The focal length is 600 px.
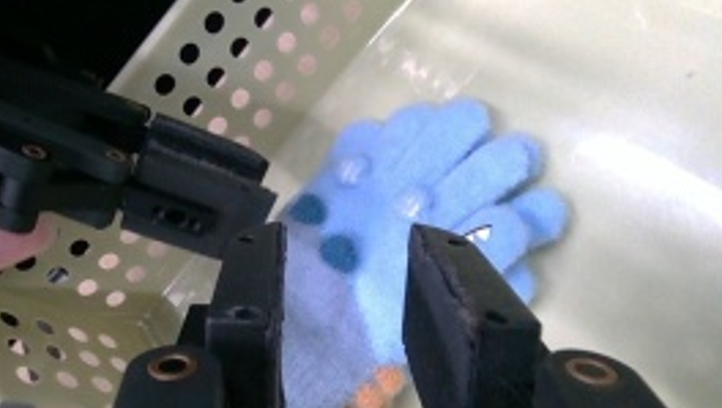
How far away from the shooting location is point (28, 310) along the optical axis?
0.738ft

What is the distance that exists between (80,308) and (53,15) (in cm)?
18.0

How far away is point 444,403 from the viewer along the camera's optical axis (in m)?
0.08

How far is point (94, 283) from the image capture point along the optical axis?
249 mm

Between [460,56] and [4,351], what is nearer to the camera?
[4,351]

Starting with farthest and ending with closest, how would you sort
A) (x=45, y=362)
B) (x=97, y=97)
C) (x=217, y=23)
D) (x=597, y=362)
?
(x=217, y=23) → (x=45, y=362) → (x=97, y=97) → (x=597, y=362)

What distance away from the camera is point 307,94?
0.27m

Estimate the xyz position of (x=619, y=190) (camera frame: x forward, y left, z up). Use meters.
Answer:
(0.201, -0.081, 0.004)

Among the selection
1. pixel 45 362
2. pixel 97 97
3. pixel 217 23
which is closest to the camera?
pixel 97 97

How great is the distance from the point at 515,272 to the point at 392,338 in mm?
44

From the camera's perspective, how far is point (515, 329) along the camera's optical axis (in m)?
0.07

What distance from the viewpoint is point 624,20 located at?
0.22 meters

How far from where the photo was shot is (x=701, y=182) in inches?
7.51

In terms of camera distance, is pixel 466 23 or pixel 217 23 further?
pixel 466 23

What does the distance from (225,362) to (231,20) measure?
18.9 centimetres

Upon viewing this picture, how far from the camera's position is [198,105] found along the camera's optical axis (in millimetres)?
245

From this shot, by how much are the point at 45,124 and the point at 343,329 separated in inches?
4.31

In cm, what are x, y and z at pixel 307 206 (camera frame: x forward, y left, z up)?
(21.5, 2.0, -0.1)

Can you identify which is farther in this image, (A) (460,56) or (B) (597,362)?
(A) (460,56)

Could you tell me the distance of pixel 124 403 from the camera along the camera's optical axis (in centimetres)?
5.8

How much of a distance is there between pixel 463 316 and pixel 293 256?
0.14m

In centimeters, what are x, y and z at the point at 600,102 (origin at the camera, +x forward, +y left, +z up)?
(21.6, -8.1, 3.4)

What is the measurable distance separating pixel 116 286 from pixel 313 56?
0.446 ft
